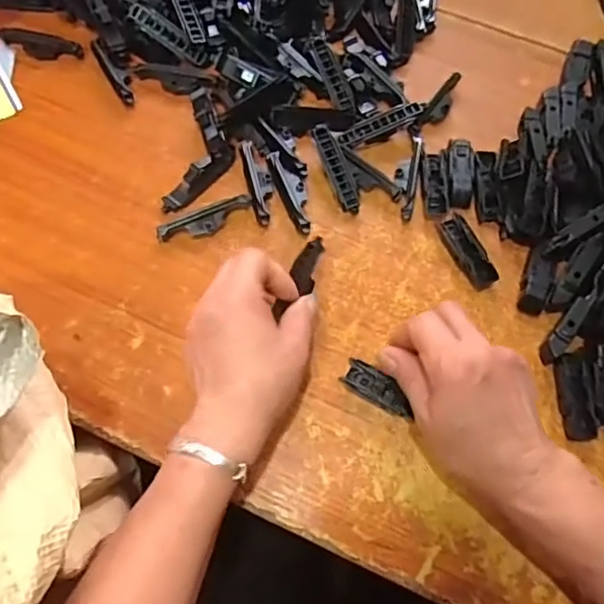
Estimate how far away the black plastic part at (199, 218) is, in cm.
46.7
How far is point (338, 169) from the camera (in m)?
0.476
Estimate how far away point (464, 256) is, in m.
0.458
